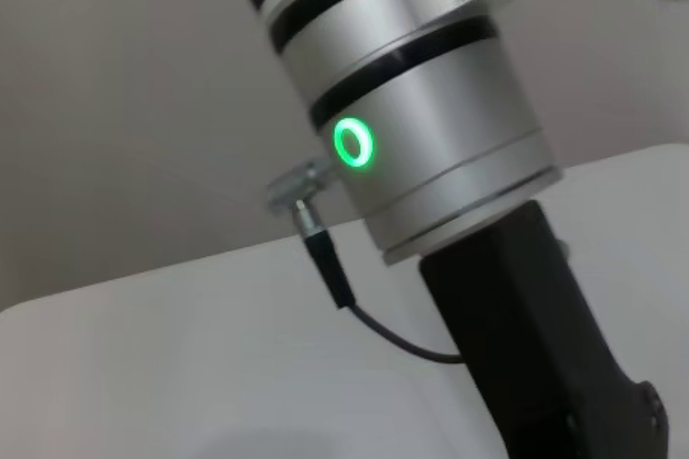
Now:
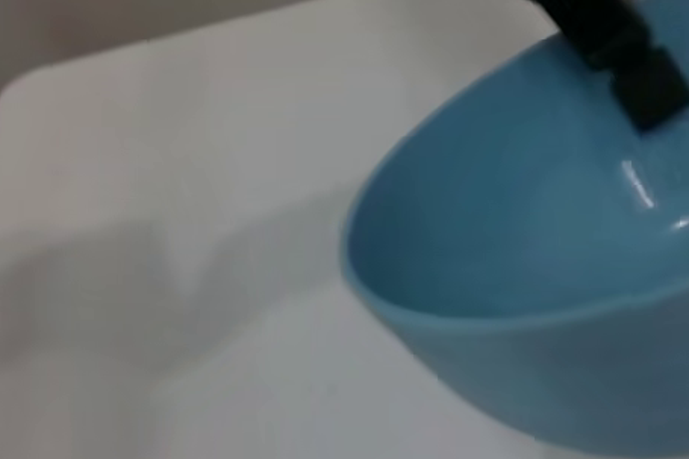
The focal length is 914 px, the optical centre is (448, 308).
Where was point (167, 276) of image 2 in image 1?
out of view
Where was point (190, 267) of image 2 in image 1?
out of view
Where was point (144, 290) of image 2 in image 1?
out of view
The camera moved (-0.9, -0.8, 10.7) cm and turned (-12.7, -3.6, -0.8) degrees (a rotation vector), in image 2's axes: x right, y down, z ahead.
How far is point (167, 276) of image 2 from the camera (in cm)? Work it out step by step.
Same point in image 1: out of view, so can't triangulate
Depth by eye ~ 45.4 cm
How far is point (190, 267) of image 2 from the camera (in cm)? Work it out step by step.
Same point in image 1: out of view, so can't triangulate
Depth by eye ~ 45.6 cm
